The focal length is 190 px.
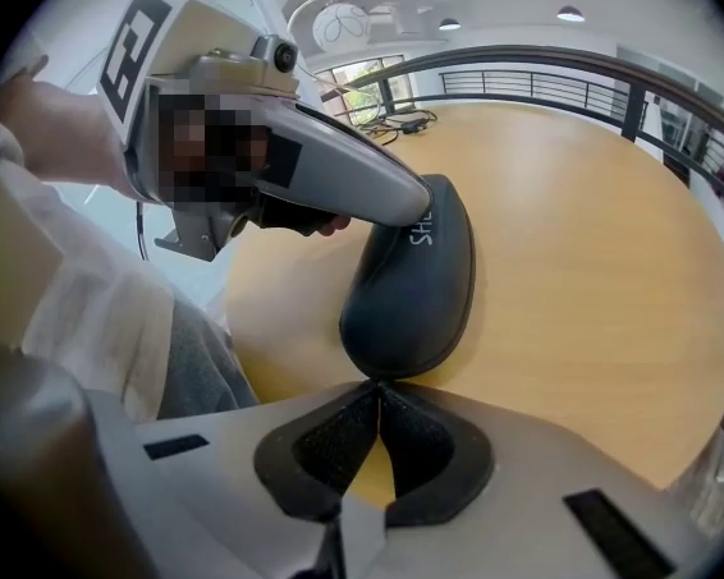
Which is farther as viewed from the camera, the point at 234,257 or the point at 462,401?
the point at 234,257

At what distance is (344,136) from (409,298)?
73 mm

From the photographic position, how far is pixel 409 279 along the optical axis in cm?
8.8

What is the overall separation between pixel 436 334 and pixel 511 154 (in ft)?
1.04

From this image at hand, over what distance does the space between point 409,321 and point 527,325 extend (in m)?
0.09

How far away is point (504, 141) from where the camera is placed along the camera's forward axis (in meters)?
0.23

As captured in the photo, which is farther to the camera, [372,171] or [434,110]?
[434,110]

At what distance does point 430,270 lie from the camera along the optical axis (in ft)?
0.29

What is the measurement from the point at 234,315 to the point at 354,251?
15.8cm

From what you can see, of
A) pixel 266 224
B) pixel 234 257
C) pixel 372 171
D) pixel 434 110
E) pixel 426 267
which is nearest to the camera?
pixel 372 171

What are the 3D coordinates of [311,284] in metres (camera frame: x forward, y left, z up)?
(0.187, 0.049, 0.005)

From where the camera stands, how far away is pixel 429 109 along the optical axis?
1.629 feet

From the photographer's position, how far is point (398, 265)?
91 mm

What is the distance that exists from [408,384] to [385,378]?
0.01 meters

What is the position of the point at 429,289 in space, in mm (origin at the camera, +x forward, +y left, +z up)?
(86, -31, 0)

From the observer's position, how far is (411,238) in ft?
0.31

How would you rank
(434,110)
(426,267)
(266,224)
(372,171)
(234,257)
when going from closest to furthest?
(372,171) < (426,267) < (266,224) < (234,257) < (434,110)

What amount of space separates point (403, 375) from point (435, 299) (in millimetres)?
43

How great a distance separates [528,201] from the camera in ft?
0.48

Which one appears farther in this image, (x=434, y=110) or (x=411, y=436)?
(x=434, y=110)

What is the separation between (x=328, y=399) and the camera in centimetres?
7.9

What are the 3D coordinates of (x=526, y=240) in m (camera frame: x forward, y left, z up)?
(0.128, -0.138, 0.041)

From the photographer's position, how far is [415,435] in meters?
0.07
